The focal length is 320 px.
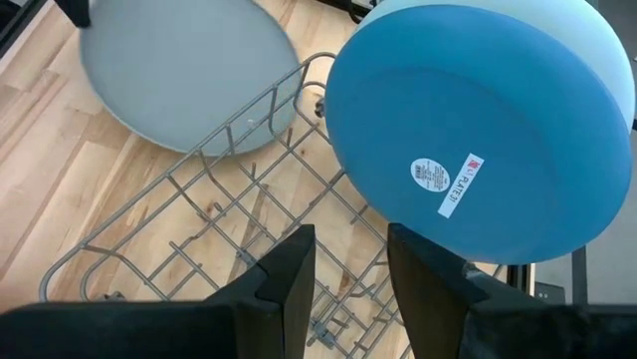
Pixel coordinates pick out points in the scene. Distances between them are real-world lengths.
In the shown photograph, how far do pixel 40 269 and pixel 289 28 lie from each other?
0.46 meters

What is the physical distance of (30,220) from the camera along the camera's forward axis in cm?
36.1

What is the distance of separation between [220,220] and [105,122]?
7.82 inches

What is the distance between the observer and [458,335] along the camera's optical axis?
0.06 m

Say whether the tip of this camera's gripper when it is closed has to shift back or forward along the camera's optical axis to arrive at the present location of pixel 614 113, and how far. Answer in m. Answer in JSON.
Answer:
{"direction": "forward", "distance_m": 0.065}

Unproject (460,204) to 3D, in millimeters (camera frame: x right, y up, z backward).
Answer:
(118, -20, -271)

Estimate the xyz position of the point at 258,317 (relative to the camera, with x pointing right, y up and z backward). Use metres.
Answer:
(-0.009, -0.019, -0.045)

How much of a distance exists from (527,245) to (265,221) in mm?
282

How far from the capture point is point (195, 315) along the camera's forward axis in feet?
0.11

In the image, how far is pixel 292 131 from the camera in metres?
0.45

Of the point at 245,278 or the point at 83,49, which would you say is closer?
the point at 245,278

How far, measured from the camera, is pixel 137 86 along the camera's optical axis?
38.9cm

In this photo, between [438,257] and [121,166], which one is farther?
[121,166]

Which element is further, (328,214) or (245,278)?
(328,214)

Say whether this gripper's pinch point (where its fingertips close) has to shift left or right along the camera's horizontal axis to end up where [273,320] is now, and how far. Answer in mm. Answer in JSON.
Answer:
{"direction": "left", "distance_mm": 18}

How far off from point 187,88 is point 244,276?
40.4cm

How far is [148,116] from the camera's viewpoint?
386 millimetres

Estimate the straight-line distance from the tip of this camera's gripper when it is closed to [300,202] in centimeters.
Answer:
31.8

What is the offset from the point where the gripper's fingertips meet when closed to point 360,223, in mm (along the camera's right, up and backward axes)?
(43, -39, -322)

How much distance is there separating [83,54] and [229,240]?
268 mm

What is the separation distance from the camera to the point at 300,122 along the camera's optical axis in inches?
18.14

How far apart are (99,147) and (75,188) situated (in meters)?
0.06

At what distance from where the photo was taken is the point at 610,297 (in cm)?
138.9

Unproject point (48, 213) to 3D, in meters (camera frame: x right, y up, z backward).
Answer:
(-0.315, -0.038, -0.367)

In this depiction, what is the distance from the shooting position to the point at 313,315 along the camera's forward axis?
1.257 feet
